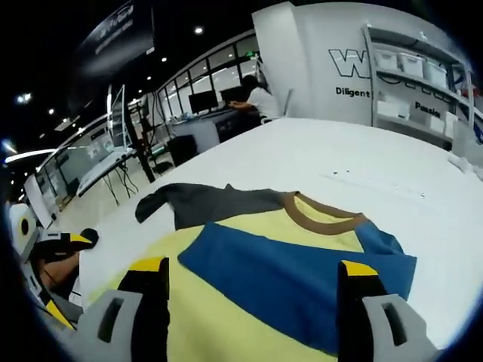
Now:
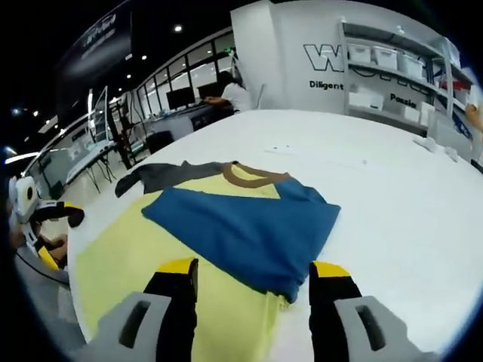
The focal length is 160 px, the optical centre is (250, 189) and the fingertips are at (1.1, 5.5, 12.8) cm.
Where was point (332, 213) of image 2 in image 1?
[410, 267]
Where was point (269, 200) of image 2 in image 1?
[354, 256]
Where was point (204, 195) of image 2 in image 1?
[267, 243]
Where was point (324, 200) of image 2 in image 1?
[402, 250]
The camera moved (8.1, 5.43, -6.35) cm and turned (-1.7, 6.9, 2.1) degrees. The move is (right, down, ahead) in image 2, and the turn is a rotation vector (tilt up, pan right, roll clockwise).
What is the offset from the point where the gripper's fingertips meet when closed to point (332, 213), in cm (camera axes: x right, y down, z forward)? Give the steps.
In image 1: (410, 267)
Lens distortion: too large to triangulate
Depth ≈ 19.2 cm
Right of the camera ≈ 11.0 cm
Down from the camera ≈ 3.2 cm
From the fingertips = (right, down, depth) - fingertips = (11.0, 3.2, 19.2) - (1.1, 5.5, 12.8) = (9.9, -2.3, 6.4) cm
Would closing now pinch that exact spot? no
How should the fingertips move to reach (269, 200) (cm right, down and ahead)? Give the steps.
In image 1: (354, 256)
Lens distortion: too large to triangulate
Depth ≈ 23.2 cm
Right of the camera ≈ 2.9 cm
Down from the camera ≈ 1.7 cm
From the fingertips = (right, down, depth) - fingertips = (2.9, 1.7, 23.2) - (1.1, 5.5, 12.8) = (1.8, -3.8, 10.4) cm
Would closing now pinch that exact spot? no
